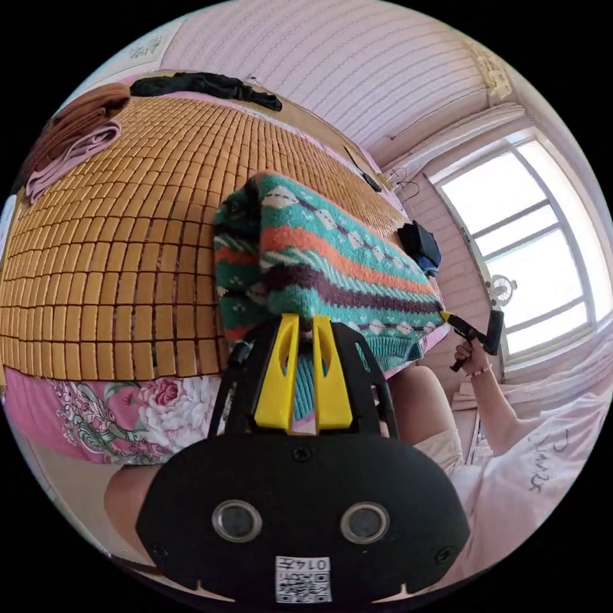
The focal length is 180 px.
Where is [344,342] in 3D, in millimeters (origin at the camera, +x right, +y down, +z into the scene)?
(20, 16, 96)

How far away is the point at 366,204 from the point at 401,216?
1.822 feet

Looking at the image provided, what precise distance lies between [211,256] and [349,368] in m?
0.194

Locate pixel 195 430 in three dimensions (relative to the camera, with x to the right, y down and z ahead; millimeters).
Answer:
(-111, 116, 133)

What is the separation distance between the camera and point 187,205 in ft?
0.585

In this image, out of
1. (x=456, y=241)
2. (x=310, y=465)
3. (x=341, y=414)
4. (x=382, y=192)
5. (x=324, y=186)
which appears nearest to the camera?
(x=310, y=465)

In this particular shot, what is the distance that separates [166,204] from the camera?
16.0 centimetres

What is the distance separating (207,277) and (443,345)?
1.733m

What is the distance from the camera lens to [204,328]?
0.165 metres

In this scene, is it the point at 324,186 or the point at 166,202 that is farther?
the point at 324,186

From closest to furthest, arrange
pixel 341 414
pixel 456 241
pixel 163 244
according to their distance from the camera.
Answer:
pixel 341 414
pixel 163 244
pixel 456 241

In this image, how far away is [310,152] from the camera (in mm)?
466

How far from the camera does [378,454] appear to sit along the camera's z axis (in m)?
0.044

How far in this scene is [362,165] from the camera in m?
0.846

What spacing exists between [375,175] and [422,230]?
627 millimetres

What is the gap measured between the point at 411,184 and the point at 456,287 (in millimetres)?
1119

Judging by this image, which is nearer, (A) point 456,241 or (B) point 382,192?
(B) point 382,192

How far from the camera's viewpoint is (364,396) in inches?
2.72

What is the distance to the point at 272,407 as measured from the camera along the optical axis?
0.065m

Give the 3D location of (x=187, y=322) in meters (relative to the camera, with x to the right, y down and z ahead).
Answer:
(-0.120, 0.010, 0.155)

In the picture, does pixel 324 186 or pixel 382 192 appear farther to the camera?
pixel 382 192

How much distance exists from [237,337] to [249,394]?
10.8 cm

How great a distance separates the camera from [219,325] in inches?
6.99
